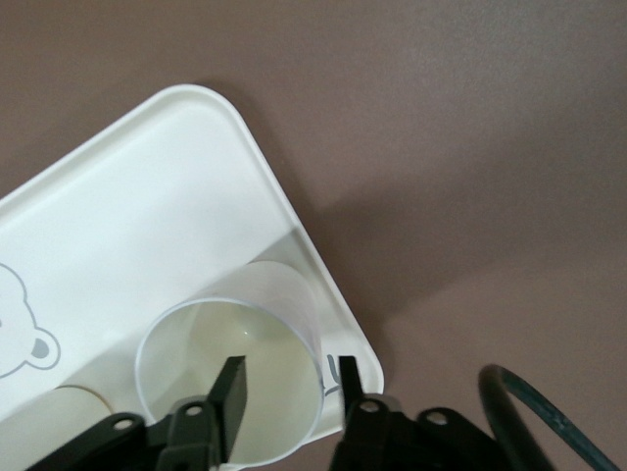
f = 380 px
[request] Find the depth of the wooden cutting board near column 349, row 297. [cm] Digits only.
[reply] No wooden cutting board in this image.
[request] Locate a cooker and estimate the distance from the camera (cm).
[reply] Not in this picture.
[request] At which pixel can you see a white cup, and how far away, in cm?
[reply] column 278, row 378, 19.2cm
